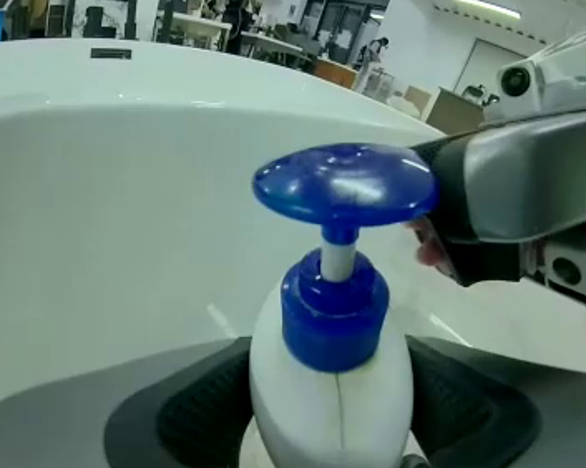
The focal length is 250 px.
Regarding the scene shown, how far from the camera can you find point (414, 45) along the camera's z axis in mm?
4518

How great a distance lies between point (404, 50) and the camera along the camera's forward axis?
15.473 feet

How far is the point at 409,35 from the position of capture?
449.3cm

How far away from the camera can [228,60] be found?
652mm

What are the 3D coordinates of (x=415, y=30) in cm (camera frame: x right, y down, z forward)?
(275.5, -475.0, 434.2)

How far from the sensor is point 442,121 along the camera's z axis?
3.725 ft

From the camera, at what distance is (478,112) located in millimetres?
983

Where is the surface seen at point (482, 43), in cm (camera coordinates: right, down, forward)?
(388.6, -399.4, 352.4)

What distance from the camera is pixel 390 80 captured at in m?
5.067

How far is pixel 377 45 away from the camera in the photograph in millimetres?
4381

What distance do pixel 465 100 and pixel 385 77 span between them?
204.65 inches

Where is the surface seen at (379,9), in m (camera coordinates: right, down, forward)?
(2.046, -5.722, 4.718)

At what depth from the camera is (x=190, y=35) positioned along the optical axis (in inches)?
83.22
